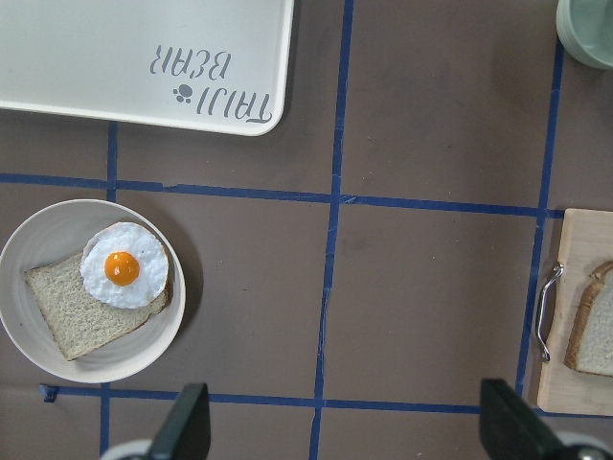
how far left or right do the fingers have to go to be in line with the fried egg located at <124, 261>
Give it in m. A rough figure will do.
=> left 0.20
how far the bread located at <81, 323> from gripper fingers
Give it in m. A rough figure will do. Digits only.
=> 0.40
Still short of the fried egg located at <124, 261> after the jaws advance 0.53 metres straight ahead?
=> no
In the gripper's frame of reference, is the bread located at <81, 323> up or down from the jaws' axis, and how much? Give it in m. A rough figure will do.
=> down 0.07
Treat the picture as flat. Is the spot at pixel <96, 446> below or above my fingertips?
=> below
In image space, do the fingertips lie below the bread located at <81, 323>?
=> yes
